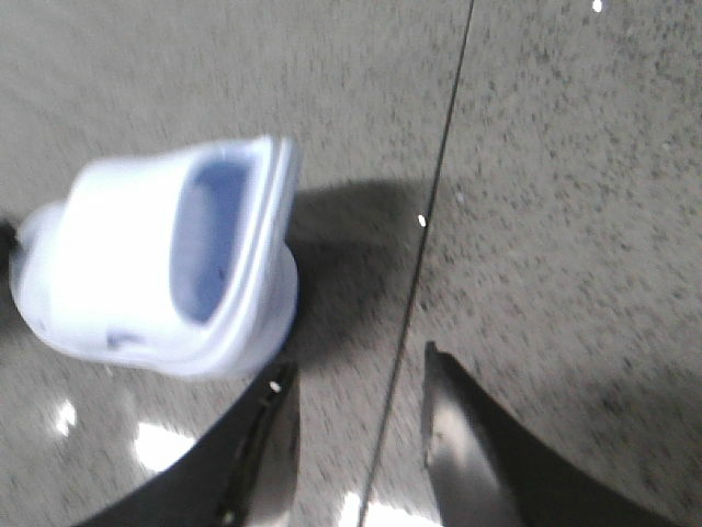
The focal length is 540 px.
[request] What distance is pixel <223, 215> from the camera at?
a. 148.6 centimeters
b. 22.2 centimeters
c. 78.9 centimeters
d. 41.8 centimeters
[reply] b
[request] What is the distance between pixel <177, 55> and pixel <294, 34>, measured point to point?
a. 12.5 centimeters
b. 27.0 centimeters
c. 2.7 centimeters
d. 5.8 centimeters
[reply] a
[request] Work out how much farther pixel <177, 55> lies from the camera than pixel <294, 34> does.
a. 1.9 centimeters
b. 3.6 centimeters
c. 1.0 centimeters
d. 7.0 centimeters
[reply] d
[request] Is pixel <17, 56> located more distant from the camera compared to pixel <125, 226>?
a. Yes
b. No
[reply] a
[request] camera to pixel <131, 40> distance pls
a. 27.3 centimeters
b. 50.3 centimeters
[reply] b
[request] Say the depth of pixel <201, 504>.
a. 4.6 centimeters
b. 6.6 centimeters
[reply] b
